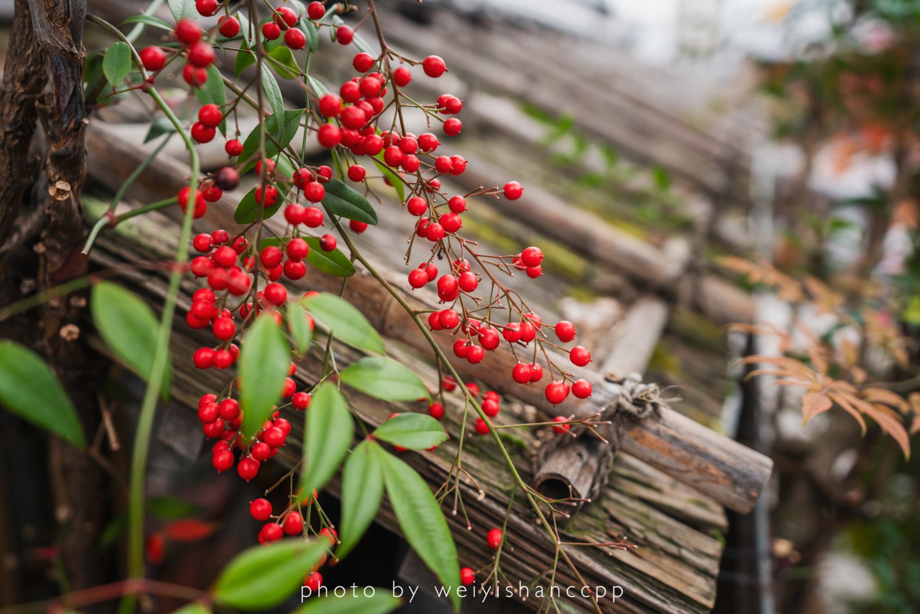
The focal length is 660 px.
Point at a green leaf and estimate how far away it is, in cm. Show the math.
Position in the image: (261, 371)
Edge pixels: (253, 433), (269, 317)
Span in pixels = √((269 − 253)² + (433 − 317)²) = 117 px
Real span ≈ 5.4 cm
Depth = focal length × real span ÷ span in pixels = 660 × 5.4 ÷ 117 = 30.5 cm
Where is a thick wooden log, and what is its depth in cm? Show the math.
Position in the image: (386, 315)
Edge pixels: (86, 140), (758, 490)
Span in pixels = √((758 − 86)² + (490 − 140)²) = 758 px
Real span ≈ 66.0 cm
Depth = focal length × real span ÷ span in pixels = 660 × 66.0 ÷ 758 = 57.5 cm
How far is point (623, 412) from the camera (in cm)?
54.8
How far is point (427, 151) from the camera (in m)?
0.477
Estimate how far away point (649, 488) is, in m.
0.601
